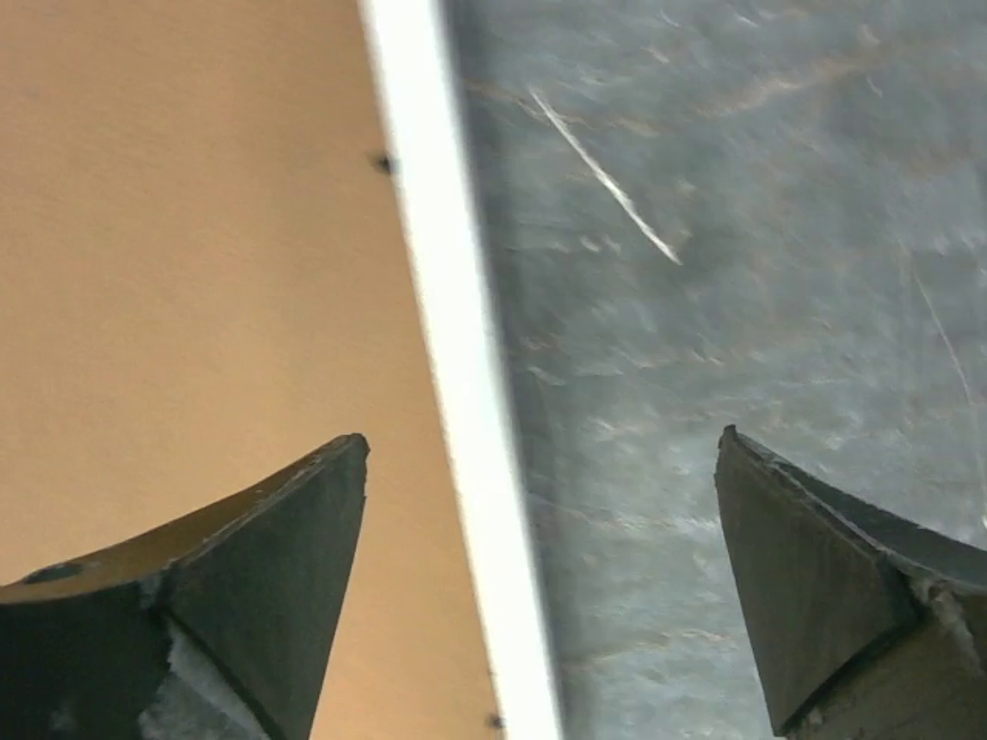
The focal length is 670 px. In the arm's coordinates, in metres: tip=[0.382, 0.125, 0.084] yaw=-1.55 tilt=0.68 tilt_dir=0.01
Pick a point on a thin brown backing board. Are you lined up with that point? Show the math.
Thin brown backing board: at (156, 312)
Going straight down, the gripper lands at: (540, 374)
Gap right in the picture ≈ -0.119 m
Gap up in the picture ≈ 0.023 m
Picture right, in the arm's axes = (cos(yaw), sin(yaw)) = (cos(-1.55), sin(-1.55)) = (0.021, -1.000)
Picture up, in the arm's axes = (-sin(yaw), cos(yaw)) = (1.000, 0.021)
Move = gap right × picture right + gap up × picture up = -0.119 × (0.021, -1.000) + 0.023 × (1.000, 0.021) = (0.021, 0.119) m
Target = tip + move = (0.382, 0.125) + (0.021, 0.119) = (0.403, 0.244) m
Length of the move = √(0.021² + 0.119²) = 0.121 m
Lined up (within 0.02 m)? 0.121 ≥ 0.02, so no
